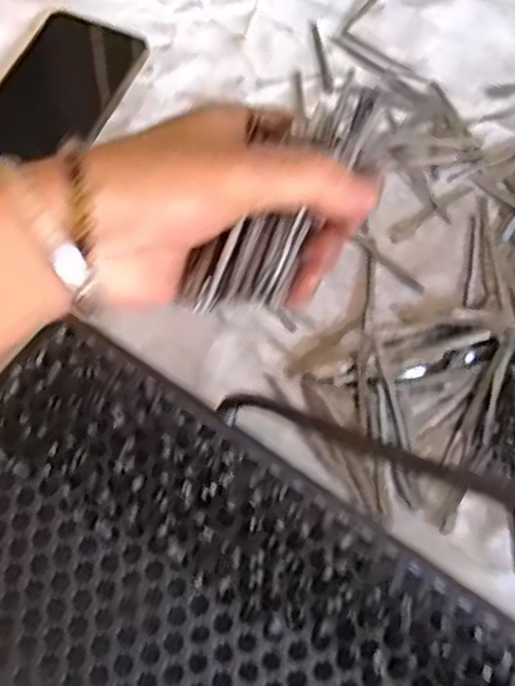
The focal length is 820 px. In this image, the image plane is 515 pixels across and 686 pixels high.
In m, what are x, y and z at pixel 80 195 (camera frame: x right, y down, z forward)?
(-0.057, -0.048, 0.258)

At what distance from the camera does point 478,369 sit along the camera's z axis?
0.460 m

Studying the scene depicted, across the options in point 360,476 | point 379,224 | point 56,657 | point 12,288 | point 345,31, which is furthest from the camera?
point 345,31

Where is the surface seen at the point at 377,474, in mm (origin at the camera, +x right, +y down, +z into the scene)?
(61, 67, 433)

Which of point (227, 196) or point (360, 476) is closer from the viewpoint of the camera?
point (227, 196)

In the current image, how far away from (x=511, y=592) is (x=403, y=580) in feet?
0.328

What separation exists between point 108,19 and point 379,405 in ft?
1.089

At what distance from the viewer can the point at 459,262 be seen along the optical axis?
1.629 feet

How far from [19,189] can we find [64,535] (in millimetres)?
161

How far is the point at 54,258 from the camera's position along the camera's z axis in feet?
0.867

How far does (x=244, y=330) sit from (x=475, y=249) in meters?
0.153

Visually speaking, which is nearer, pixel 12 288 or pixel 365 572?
pixel 12 288

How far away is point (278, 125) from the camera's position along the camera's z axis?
314mm

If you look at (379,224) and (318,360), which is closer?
(318,360)

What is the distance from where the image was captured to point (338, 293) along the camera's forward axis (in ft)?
1.586

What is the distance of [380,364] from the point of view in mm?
453

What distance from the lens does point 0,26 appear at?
0.544 metres

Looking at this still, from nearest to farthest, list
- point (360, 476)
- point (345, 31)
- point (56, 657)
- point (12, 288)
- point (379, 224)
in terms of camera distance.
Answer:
point (12, 288), point (56, 657), point (360, 476), point (379, 224), point (345, 31)

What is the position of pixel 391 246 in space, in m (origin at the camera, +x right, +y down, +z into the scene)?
(0.081, -0.059, 0.501)

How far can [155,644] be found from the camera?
0.332 metres

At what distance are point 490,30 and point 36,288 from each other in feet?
1.456

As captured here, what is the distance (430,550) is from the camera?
0.428 metres

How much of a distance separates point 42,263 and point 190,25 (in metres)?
0.357
